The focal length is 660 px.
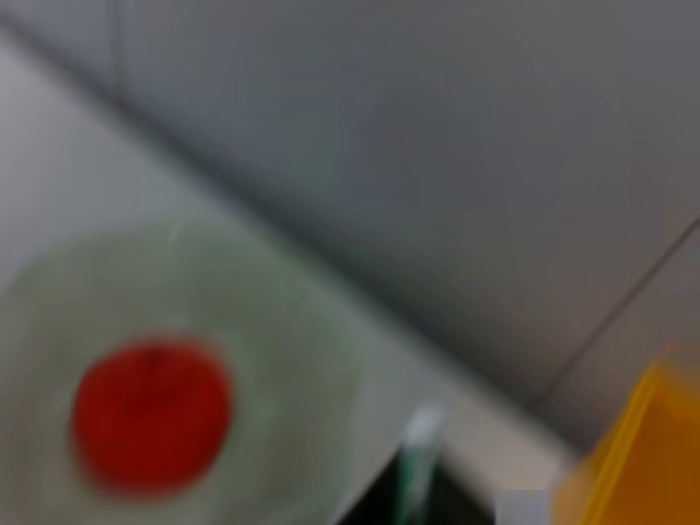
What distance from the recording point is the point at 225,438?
389 millimetres

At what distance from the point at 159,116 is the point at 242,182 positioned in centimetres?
8.6

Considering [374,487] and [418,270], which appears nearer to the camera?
[374,487]

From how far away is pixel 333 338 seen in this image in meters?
0.421

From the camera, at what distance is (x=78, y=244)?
1.288ft

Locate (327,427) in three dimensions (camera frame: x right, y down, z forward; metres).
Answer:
(-0.018, 0.097, 0.396)

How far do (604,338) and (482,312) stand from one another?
0.271 feet

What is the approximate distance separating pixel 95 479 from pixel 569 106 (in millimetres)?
317

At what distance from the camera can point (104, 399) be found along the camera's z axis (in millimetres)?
341

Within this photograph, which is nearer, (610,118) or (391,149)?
(610,118)

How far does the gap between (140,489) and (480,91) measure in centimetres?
28.0

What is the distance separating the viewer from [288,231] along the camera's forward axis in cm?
53.3

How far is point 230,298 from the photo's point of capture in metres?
0.431

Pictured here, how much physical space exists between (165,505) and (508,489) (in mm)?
203

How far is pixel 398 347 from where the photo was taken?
45.7cm

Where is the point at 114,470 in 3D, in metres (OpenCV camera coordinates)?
(-0.125, 0.107, 0.345)

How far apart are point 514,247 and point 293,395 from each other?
165 millimetres

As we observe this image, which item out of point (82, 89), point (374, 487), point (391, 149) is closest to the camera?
point (374, 487)

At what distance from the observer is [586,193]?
14.13 inches

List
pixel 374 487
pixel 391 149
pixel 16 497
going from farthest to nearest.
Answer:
pixel 391 149 > pixel 16 497 > pixel 374 487

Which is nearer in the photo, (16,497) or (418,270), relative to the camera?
(16,497)

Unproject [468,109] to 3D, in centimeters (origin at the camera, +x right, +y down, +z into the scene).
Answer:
(6.2, -8.5, 36.7)

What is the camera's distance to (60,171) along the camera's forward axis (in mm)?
494
